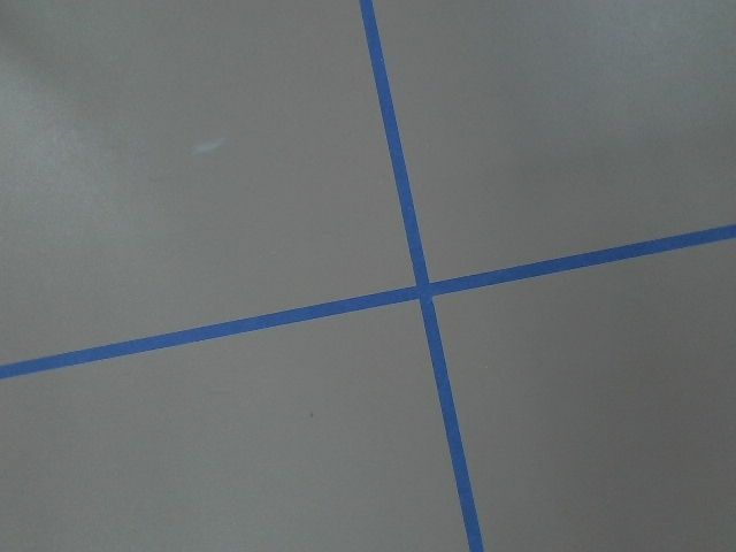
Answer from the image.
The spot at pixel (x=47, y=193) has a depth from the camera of 42 centimetres.
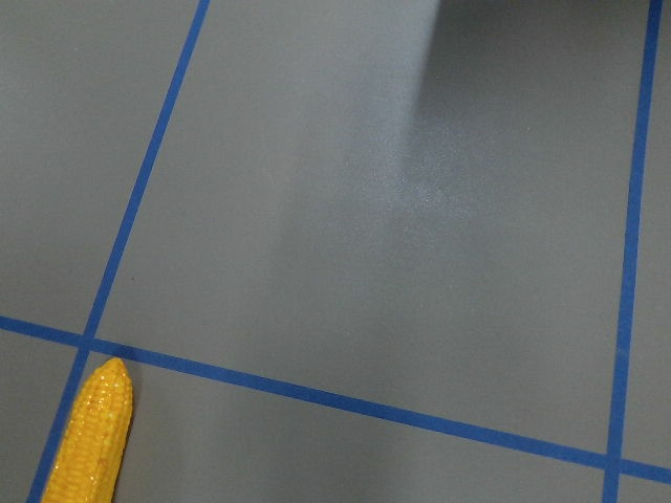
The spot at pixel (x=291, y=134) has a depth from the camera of 42 centimetres.
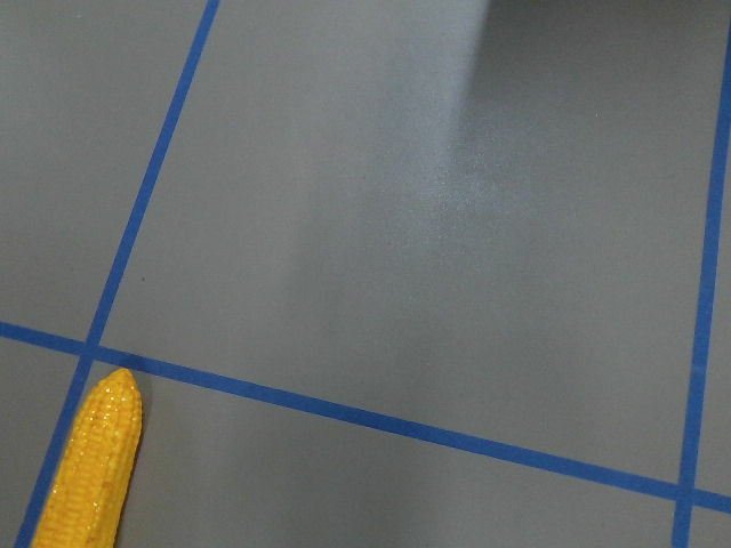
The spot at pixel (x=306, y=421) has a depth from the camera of 35 centimetres.
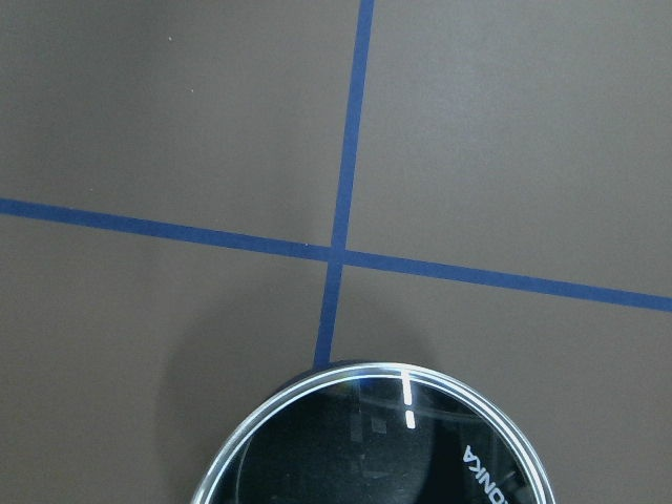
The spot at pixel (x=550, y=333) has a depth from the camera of 34 centimetres.
